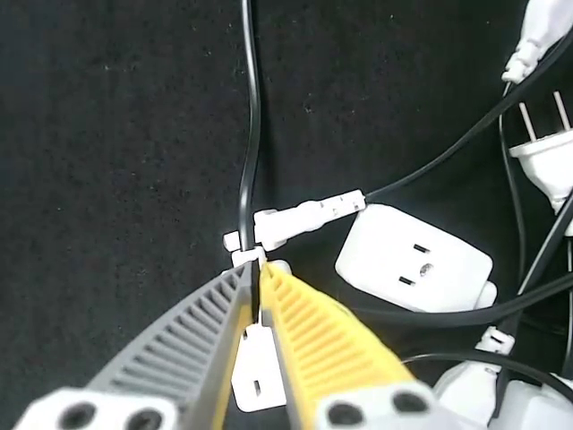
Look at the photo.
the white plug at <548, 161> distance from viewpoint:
5.8 inches
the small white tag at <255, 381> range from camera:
5.6 inches
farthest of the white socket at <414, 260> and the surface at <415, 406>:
the white socket at <414, 260>
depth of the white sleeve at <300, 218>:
5.6 inches
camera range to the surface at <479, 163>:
6.2 inches
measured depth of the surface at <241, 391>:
5.6 inches
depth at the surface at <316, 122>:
6.3 inches
